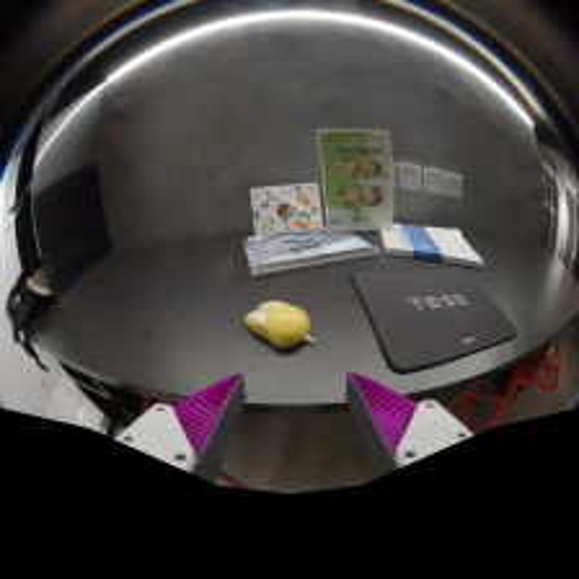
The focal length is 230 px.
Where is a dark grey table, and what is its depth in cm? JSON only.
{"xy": [156, 306], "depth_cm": 38.6}
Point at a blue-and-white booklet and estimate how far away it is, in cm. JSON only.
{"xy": [432, 244], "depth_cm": 52.0}
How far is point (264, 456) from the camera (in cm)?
99.1
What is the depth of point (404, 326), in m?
0.298
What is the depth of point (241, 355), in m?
0.280
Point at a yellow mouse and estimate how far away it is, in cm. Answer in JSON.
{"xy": [277, 324], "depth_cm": 28.0}
